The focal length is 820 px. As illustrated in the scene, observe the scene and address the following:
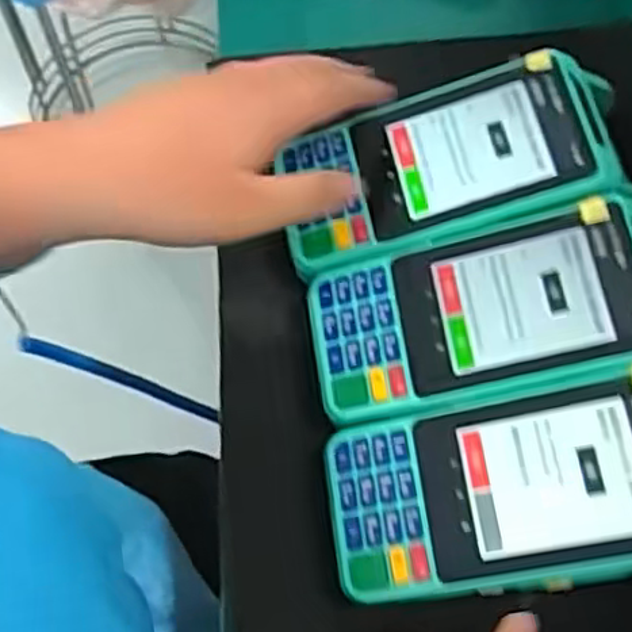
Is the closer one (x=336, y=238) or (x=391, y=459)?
(x=391, y=459)

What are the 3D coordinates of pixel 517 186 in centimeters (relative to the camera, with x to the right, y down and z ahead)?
(9.0, -5.7, 36.8)

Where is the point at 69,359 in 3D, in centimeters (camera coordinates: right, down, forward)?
(-17.7, 3.2, 58.6)

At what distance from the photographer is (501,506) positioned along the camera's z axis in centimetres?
32.1

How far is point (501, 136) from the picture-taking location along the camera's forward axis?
379 mm

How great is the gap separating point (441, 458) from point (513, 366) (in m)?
0.048

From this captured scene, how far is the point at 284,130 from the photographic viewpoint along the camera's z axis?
0.336m

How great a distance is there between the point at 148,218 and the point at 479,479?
0.167 metres

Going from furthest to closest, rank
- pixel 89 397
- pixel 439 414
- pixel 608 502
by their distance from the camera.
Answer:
1. pixel 89 397
2. pixel 439 414
3. pixel 608 502

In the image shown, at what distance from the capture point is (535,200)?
36.0 cm

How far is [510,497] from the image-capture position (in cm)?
32.2

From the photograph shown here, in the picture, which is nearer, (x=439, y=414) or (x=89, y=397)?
(x=439, y=414)

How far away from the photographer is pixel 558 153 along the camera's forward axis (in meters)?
0.367

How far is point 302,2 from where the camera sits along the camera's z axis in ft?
1.674

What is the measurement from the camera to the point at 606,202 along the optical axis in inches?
13.83

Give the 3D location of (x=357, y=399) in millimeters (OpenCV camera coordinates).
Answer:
(18, 37, 353)

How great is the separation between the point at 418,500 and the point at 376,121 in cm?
18.5

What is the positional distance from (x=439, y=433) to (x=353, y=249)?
9.4 cm

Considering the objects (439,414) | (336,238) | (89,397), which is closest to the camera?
(439,414)

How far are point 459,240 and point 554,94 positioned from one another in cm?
8.2

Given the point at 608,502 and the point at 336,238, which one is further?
the point at 336,238

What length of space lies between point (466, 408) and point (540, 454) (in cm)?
3.5

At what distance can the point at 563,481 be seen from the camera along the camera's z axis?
0.319m
